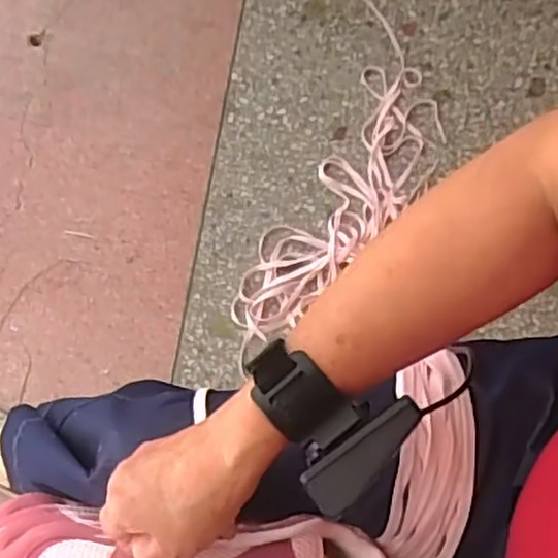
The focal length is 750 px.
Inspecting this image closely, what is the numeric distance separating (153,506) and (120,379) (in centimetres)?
57.7

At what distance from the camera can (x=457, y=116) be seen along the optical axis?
113.6 cm

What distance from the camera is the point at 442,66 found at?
1.184m

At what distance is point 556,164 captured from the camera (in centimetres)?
32.9

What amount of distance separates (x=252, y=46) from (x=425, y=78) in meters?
0.262

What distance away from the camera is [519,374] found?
0.483 m

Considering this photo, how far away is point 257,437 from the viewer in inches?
14.26

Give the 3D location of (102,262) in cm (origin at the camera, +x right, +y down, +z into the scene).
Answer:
(-23.7, -2.2, 100.0)

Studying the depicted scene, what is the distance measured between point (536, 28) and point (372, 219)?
43.3cm

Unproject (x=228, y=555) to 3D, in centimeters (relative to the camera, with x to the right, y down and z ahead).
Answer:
(-3.0, 16.6, 43.3)

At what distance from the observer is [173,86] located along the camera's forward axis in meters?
1.118

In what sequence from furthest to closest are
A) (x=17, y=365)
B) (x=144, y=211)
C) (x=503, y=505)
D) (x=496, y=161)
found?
(x=144, y=211), (x=17, y=365), (x=503, y=505), (x=496, y=161)

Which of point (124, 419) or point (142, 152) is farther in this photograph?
point (142, 152)

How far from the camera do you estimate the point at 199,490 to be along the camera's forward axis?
1.215ft

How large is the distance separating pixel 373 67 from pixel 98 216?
462mm

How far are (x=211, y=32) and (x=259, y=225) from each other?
0.335m

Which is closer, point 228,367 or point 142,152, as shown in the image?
point 228,367

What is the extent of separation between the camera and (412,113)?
3.693 feet

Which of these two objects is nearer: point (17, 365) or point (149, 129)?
point (17, 365)

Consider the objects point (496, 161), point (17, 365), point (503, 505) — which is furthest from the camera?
point (17, 365)

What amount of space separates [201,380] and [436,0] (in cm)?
71.5

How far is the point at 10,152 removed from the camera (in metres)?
1.079

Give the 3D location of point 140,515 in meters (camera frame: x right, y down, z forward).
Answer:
(-0.072, 0.124, 0.379)
